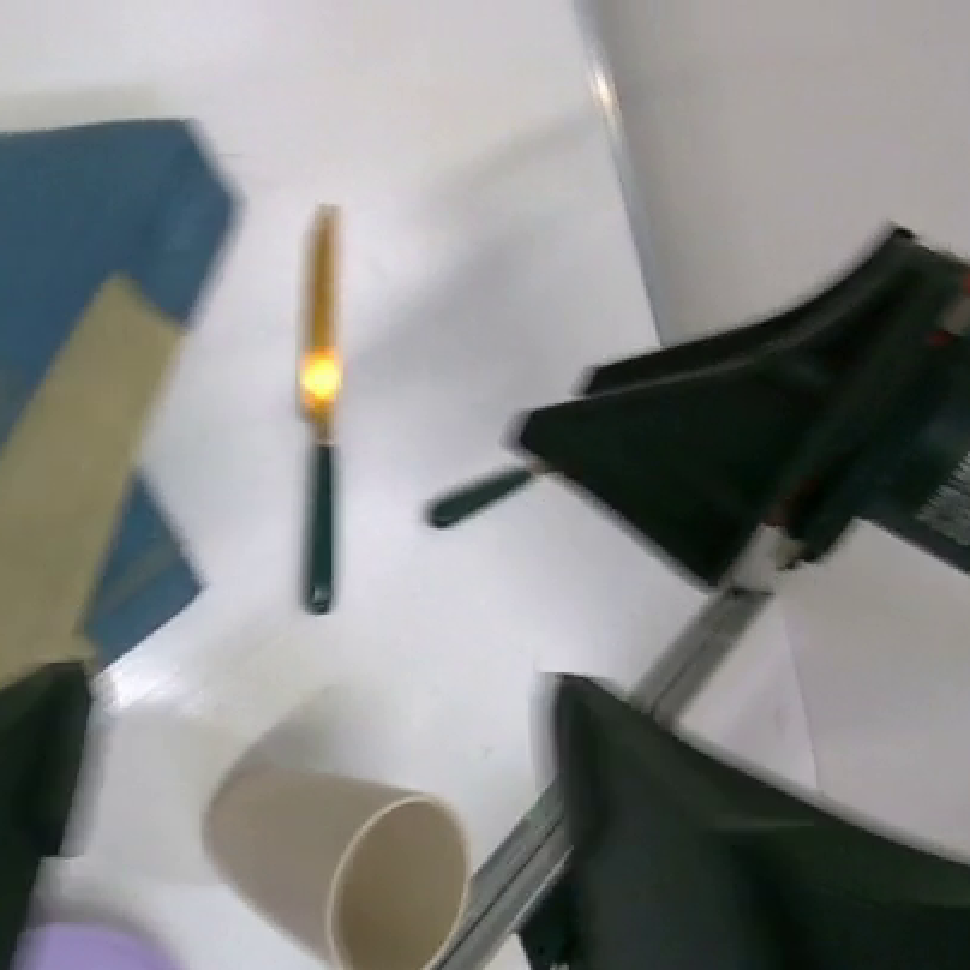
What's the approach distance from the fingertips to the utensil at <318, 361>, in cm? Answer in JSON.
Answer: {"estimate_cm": 28.7}
